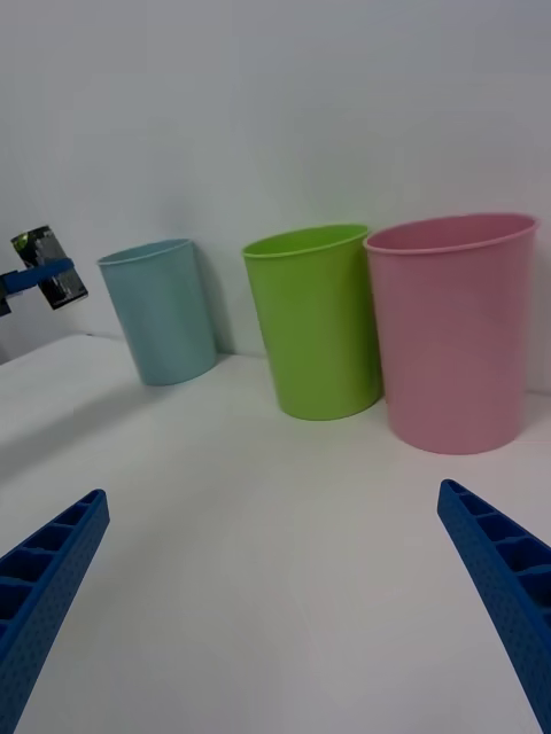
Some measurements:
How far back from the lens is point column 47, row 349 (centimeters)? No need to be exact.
112 cm
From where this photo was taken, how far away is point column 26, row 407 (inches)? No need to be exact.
32 in
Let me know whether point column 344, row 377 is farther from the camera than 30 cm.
yes
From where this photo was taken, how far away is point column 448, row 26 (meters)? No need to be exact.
0.40 m
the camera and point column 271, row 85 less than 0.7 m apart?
yes
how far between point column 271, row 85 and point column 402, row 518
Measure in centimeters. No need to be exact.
51 cm
